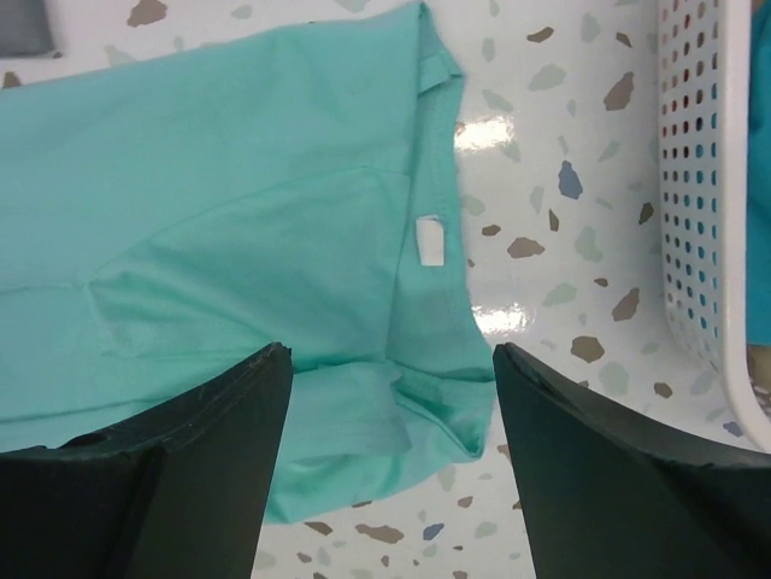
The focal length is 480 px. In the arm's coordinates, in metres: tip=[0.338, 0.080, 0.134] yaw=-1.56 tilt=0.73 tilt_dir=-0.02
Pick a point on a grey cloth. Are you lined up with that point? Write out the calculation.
Grey cloth: at (33, 42)
Spot straight below the gripper: (386, 298)
Error right in the picture ≈ -0.174 m
Error up in the picture ≈ 0.129 m
Picture right, in the arm's axes = (cos(yaw), sin(yaw)) = (cos(-1.56), sin(-1.56)) = (0.011, -1.000)
Picture up, in the arm's axes = (-sin(yaw), cos(yaw)) = (1.000, 0.011)
Move = error right × picture right + error up × picture up = -0.174 × (0.011, -1.000) + 0.129 × (1.000, 0.011) = (0.127, 0.175) m
Goal = tip + move = (0.338, 0.080) + (0.127, 0.175) = (0.465, 0.255) m
Length of the move = √(0.127² + 0.175²) = 0.216 m
Lined up (within 0.02 m)? 0.216 ≥ 0.02, so no
